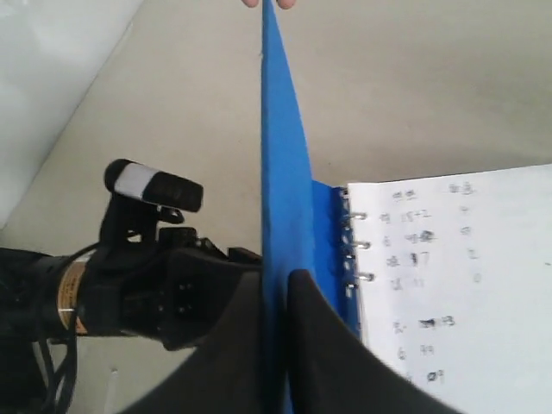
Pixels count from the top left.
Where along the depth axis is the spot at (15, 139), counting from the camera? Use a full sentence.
Seen from the camera, the spot at (15, 139) lies at a depth of 726mm.
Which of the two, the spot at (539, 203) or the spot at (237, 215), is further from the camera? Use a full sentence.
Of the pair the spot at (539, 203) and the spot at (237, 215), the one farther out is the spot at (237, 215).
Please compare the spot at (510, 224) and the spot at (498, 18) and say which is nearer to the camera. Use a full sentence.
Comparing the spot at (510, 224) and the spot at (498, 18), the smaller distance from the camera belongs to the spot at (510, 224).
